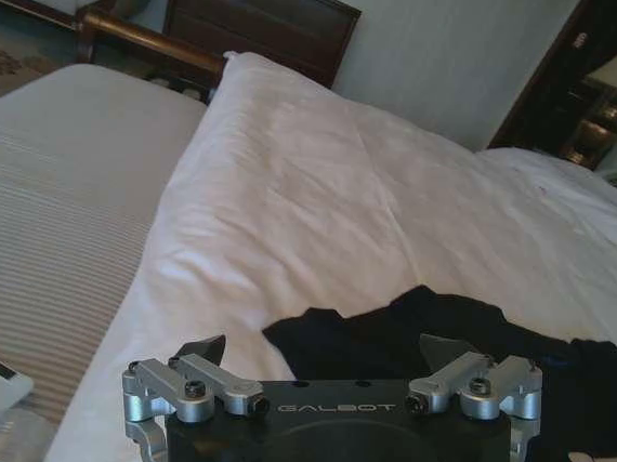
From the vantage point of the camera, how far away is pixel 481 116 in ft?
11.847

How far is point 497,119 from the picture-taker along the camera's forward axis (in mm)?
3631

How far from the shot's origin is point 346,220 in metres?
0.643

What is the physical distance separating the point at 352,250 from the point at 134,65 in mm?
2754

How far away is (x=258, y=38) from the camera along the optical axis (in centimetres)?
274.7

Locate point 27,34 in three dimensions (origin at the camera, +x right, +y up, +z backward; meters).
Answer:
(-1.755, 1.231, -2.661)

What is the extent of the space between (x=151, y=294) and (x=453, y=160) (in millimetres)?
1076

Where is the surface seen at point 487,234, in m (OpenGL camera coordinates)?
(0.351, -0.007, -0.843)

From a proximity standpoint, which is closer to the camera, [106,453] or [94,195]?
[106,453]

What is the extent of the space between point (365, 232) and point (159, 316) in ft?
1.123

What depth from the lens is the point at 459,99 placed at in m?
3.524

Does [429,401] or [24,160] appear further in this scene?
[24,160]

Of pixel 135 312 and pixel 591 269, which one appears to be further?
pixel 591 269

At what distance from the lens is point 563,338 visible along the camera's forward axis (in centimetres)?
61.3

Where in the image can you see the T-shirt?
[429,327]

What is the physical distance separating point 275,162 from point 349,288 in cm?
33.6

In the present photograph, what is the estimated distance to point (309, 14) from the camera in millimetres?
2704

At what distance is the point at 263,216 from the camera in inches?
22.32
